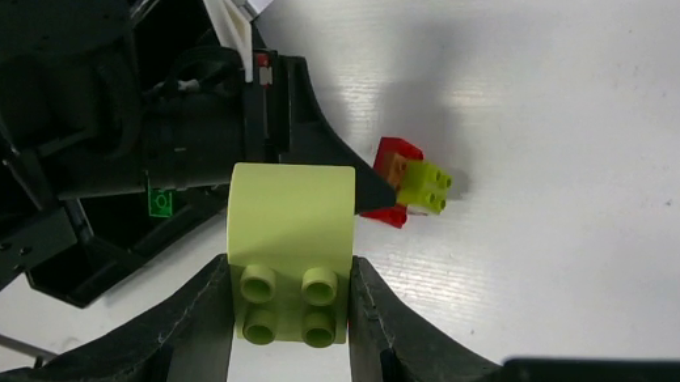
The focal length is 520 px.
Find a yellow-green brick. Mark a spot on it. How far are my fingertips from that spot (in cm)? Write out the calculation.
Where the fingertips would meet: pixel (291, 268), depth ≈ 14.9 cm
Yellow-green brick: pixel (290, 246), depth ≈ 12.9 cm
Forward = object depth - fingertip depth = 12.9 - 14.9 = -2.0 cm
Right of the fingertips ≈ 0.0 cm
Down from the fingertips ≈ -0.8 cm
Straight-line distance = sqrt(forward^2 + right^2 + down^2) = sqrt((-2.0)^2 + 0.0^2 + (-0.8)^2) = 2.2 cm
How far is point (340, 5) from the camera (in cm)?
43.3
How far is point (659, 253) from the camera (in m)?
0.34
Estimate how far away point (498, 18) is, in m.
0.37
